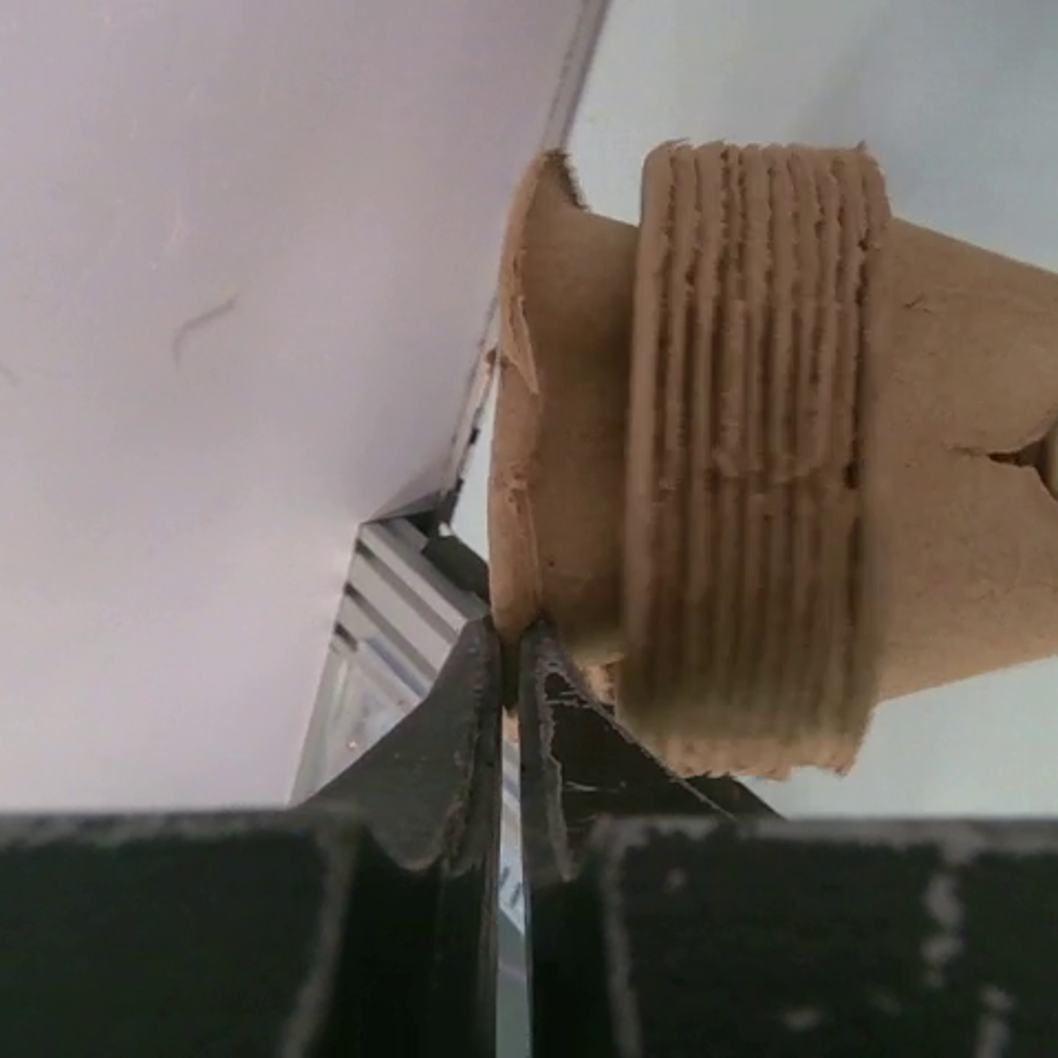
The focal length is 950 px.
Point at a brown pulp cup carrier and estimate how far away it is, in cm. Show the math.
Pixel: (794, 541)
Opposite edges: (801, 148), (801, 763)
Apparent size = 763 − 148 = 615 px
Actual size ≈ 8.8 cm
Distance from the camera = focal length × actual size ÷ apparent size = 950 × 8.8 ÷ 615 = 13.6 cm
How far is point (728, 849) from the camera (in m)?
0.03
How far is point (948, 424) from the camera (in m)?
0.14
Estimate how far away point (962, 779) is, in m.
0.32
